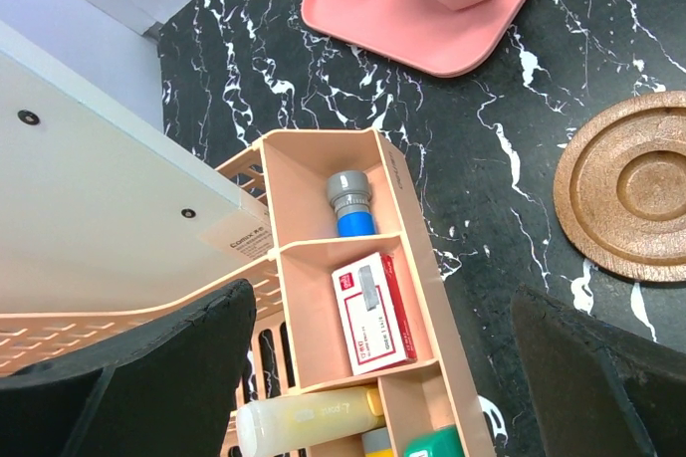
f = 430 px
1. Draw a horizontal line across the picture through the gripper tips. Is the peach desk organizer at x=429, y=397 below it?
Yes.
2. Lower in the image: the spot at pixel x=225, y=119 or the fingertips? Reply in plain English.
The fingertips are lower in the image.
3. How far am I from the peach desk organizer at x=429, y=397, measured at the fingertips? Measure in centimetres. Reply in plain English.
Straight-line range from the fingertips to the peach desk organizer at x=429, y=397: 14.1 cm.
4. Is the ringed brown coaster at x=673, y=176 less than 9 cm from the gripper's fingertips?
no
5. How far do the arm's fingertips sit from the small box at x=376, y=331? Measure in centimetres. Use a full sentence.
Measured from the fingertips, the small box at x=376, y=331 is 11.5 cm away.
